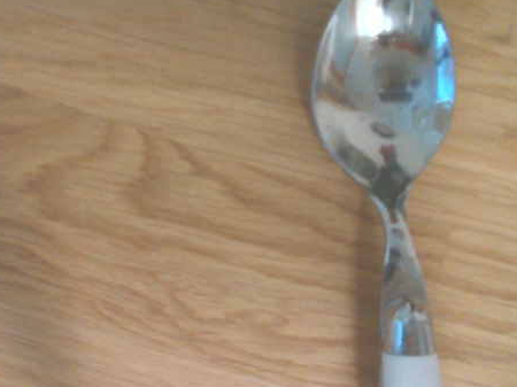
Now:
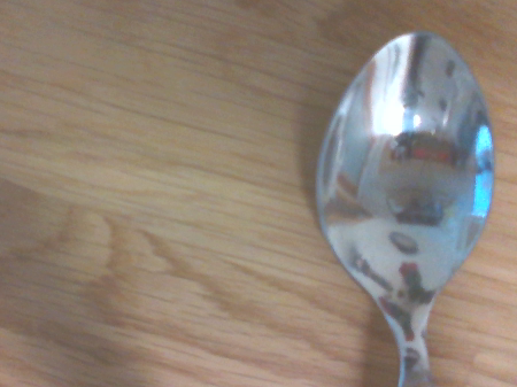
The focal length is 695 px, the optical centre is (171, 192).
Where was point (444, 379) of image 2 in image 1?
[424, 254]
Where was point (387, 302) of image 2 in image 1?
[373, 186]
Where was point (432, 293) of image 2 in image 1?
[410, 179]
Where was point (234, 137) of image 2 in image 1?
[242, 61]
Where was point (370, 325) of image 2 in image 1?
[361, 211]
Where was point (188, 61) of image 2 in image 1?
[202, 1]
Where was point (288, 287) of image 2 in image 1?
[291, 182]
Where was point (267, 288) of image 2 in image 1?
[273, 184]
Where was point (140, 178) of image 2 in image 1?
[166, 97]
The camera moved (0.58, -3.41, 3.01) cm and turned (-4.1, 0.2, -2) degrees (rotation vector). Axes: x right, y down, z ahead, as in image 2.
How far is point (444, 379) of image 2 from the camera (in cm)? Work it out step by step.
Match in image 1: (424, 254)
Lens distortion: small
Without the rotation = (424, 254) rotated by (4.1, -0.2, 2) degrees = (419, 213)
Shift in y = 213 − 379 = -166 px
Pixels from centre = 213 − 192 = 21 px
Depth = (focal length × move down − pixels from centre × move ahead) / shift = (695 × (-3.41) − 21 × 3.01) / (-166) = (-2369.95 − 63.21) / (-166) = -2433.16 / (-166) = 14.7 cm
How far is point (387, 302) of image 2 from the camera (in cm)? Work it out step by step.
Match in image 1: (373, 186)
Lens distortion: small
Without the rotation = (373, 186) rotated by (4.1, -0.2, 2) degrees = (372, 143)
Shift in y = 143 − 302 = -159 px
Pixels from centre = 143 − 192 = -49 px
Depth = (focal length × move down − pixels from centre × move ahead) / shift = (695 × (-3.41) − (-49) × 3.01) / (-159) = (-2369.95 − (-147.49)) / (-159) = -2222.46 / (-159) = 14.0 cm
